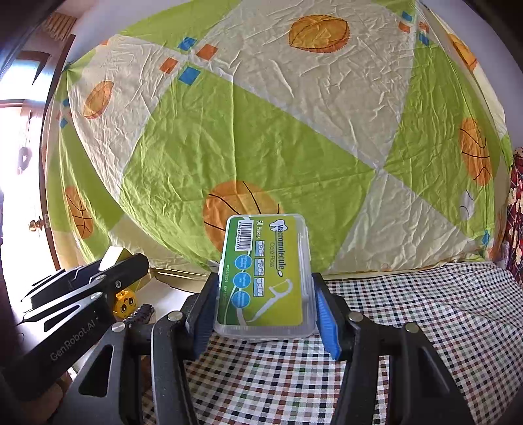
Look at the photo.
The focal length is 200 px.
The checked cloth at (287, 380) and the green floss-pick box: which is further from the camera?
Looks like the checked cloth.
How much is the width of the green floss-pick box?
About 4.9 cm.
